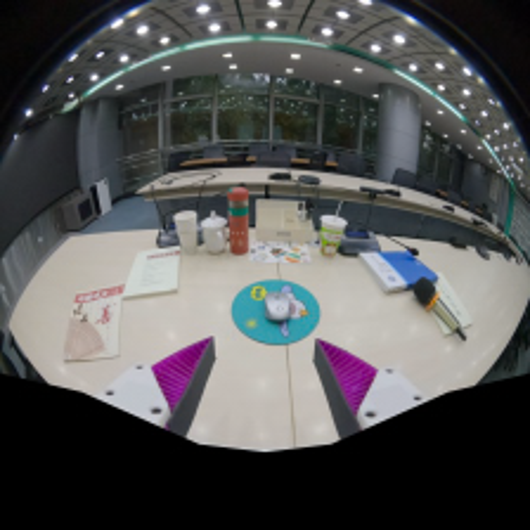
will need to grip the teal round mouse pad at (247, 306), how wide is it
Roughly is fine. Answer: About 213 millimeters.
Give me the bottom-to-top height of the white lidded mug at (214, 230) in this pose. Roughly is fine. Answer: Its top is 121 millimeters up.
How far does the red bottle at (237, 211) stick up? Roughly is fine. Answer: It stands 220 millimeters high.
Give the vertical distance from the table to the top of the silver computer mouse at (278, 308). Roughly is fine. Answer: Its top is 37 millimeters up.
